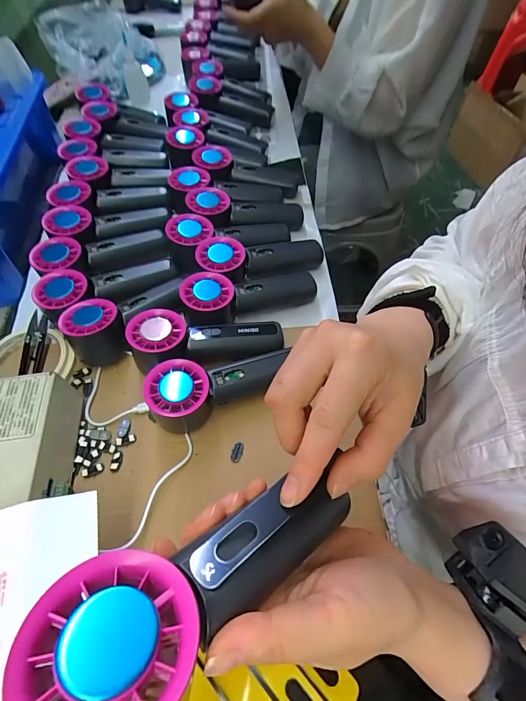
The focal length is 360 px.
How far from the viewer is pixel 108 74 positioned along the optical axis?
0.706 m

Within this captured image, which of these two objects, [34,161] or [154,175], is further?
[34,161]

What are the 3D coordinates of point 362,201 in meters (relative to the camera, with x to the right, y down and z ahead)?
(0.236, -0.353, 0.848)

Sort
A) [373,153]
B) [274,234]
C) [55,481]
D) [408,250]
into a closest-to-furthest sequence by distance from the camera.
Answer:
[55,481] → [274,234] → [373,153] → [408,250]

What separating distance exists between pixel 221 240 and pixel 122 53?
51.7 cm

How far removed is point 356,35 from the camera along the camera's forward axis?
64.0cm

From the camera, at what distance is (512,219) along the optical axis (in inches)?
10.39

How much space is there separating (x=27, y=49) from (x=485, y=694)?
129.3 cm

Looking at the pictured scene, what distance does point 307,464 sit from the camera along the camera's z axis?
165 mm

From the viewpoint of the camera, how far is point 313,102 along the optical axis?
664mm

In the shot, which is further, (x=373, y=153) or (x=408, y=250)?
(x=408, y=250)

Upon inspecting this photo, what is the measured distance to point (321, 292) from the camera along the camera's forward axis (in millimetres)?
446

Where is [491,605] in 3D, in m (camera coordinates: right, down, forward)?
(0.126, 0.141, 0.198)

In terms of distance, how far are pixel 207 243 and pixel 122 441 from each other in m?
0.238

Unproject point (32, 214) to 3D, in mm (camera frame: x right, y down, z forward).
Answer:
(-383, -226, 596)

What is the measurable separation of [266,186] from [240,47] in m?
0.518

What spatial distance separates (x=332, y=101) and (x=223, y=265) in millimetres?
487

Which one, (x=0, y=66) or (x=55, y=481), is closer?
(x=55, y=481)

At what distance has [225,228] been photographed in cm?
45.9

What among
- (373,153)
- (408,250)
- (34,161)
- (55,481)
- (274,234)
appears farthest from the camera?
(408,250)

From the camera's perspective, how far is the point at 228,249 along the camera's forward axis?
419mm

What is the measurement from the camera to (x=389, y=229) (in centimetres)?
96.2

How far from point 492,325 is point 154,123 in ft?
2.014
